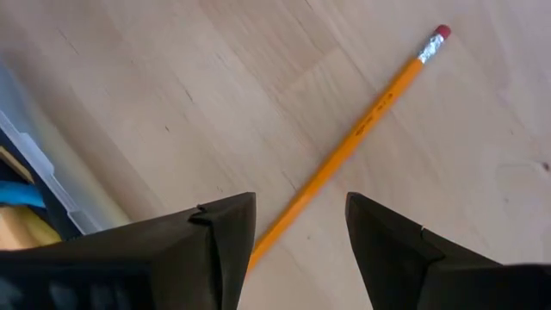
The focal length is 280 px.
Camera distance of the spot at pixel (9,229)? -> 17.4 centimetres
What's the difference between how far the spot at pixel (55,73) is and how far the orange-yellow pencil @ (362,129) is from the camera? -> 2.7 centimetres
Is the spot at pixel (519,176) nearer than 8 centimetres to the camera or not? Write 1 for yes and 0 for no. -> 0
